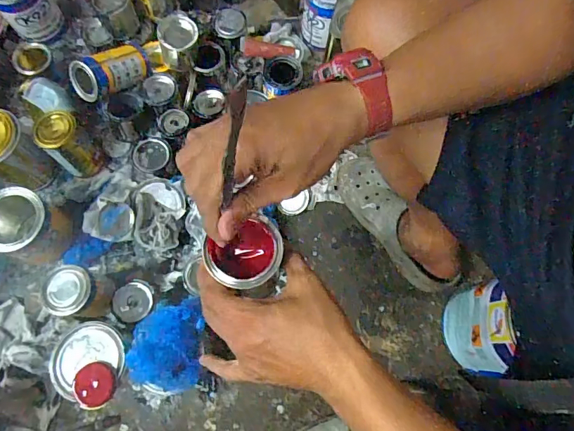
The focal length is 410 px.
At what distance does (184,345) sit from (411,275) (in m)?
0.396

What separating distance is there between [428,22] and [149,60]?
0.571 metres

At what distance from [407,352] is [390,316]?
0.065 meters

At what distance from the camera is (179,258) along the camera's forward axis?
0.764 m

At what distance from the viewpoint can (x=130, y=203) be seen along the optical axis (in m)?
0.739

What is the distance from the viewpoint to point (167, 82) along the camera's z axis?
799mm

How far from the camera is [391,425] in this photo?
293mm

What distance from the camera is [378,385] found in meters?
0.311

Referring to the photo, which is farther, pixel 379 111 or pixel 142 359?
pixel 142 359

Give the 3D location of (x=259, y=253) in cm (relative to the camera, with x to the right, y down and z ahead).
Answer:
(-2.7, 3.7, 40.6)

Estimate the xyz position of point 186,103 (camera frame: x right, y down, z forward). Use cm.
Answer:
(-19.9, -22.1, 79.1)

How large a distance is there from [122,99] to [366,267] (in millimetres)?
560

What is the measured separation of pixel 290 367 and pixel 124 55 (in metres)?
0.650

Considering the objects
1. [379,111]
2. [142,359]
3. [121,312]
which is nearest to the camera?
[379,111]

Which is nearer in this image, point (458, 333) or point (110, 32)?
point (458, 333)

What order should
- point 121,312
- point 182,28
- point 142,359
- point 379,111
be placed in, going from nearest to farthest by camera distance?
point 379,111 → point 142,359 → point 121,312 → point 182,28

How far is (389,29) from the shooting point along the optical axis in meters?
0.439

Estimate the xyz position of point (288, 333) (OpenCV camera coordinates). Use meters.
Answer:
(0.001, 0.096, 0.343)

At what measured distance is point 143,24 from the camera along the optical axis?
804mm

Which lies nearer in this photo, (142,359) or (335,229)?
(142,359)

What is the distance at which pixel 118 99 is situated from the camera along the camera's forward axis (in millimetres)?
755

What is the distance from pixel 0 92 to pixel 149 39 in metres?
0.307

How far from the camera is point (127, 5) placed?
0.768 m
